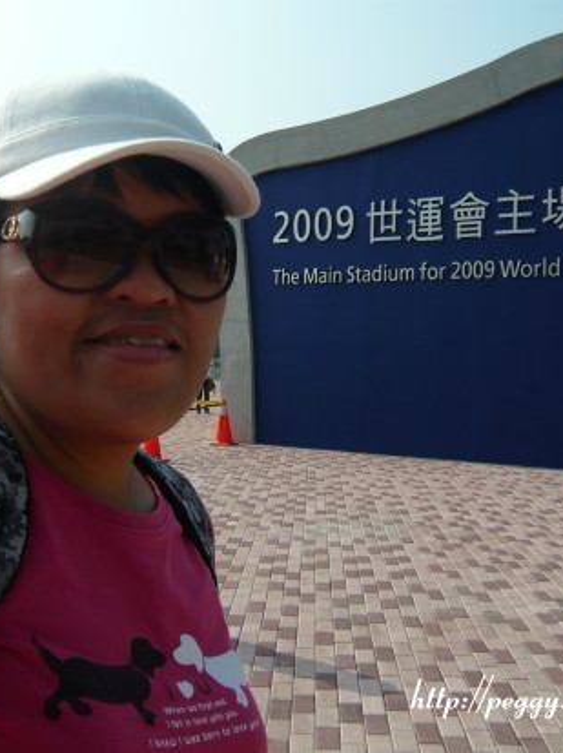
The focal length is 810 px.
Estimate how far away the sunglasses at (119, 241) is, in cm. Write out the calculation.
Opposite edges: (1, 239), (237, 256)
True span ≈ 15.6 cm
Span in the image = √((237 − 1)² + (256 − 239)²) = 237 px
Distance = focal length × true span ÷ span in the image = 810 × 15.6 ÷ 237 = 53.3 cm
